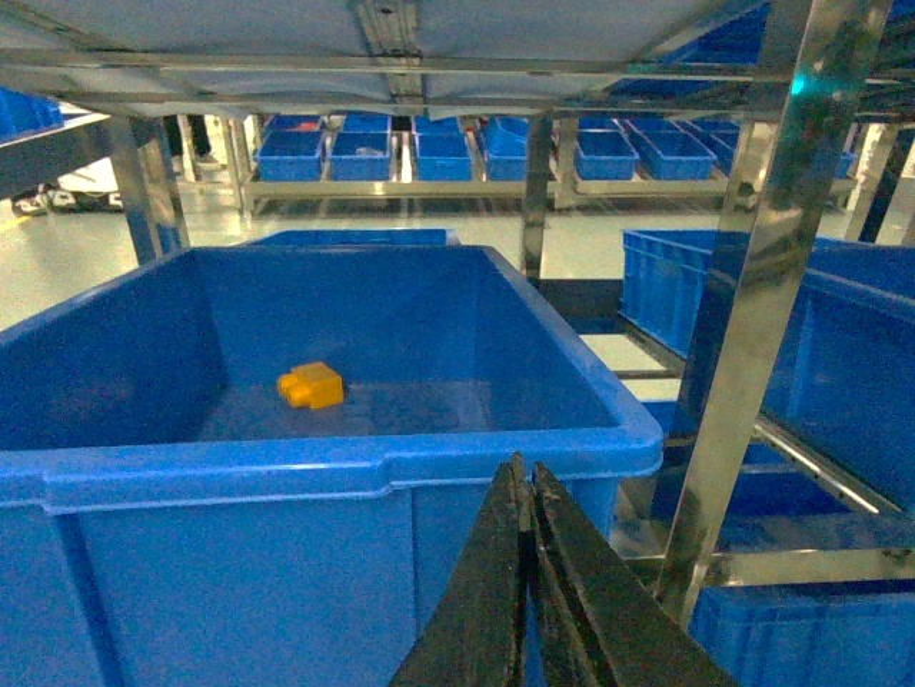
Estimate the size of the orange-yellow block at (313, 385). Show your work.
Physical span: about 7.0 cm
Endpoints: (280, 393), (341, 380)
Span in the image = sqrt((341 - 280)^2 + (393 - 380)^2) = 62 px
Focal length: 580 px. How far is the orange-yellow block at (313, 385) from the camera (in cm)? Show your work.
Depth = focal length * physical span / span in the image = 580 * 7.0 / 62 = 65.5 cm
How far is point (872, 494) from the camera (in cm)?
51.5
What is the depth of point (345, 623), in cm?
24.6
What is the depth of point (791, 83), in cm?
27.5
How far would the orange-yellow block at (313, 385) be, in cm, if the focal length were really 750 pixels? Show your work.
Depth = focal length * physical span / span in the image = 750 * 7.0 / 62 = 84.7 cm
